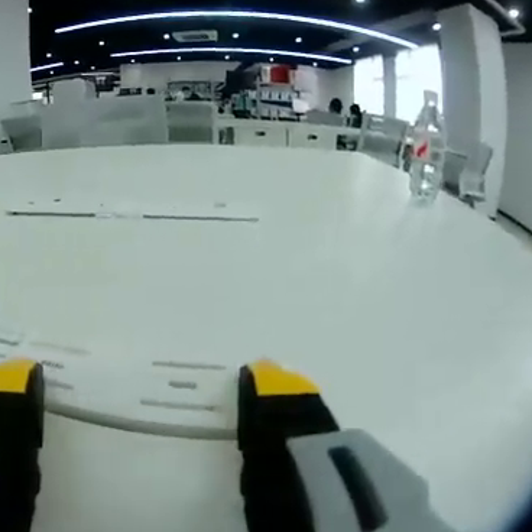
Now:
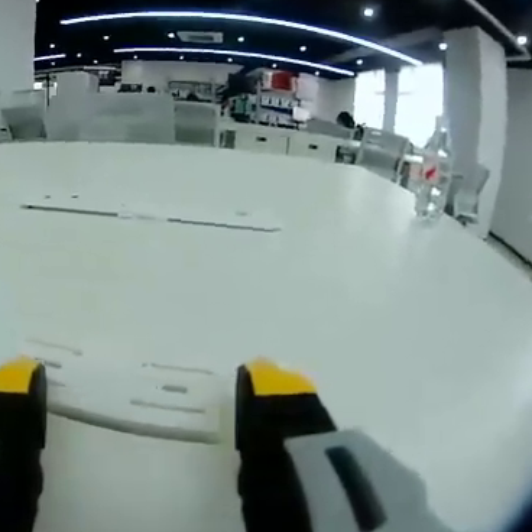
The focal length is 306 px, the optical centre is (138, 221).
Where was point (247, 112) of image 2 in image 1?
[248, 107]
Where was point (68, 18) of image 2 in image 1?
[62, 26]
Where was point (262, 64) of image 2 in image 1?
[259, 59]
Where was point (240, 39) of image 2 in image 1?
[235, 36]
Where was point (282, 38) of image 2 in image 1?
[277, 31]
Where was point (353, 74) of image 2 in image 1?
[351, 62]
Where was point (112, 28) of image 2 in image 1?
[106, 33]
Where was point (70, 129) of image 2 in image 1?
[68, 136]
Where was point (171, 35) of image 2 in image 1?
[166, 36]
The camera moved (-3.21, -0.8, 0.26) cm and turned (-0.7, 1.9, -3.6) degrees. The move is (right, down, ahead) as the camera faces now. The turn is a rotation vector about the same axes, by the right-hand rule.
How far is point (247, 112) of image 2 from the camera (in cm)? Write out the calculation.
Match in image 1: (248, 107)
Lens distortion: too large to triangulate
Estimated depth ~ 464.1 cm
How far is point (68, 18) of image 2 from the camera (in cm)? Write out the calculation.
Match in image 1: (62, 26)
Lens distortion: too large to triangulate
Estimated depth ~ 401.4 cm
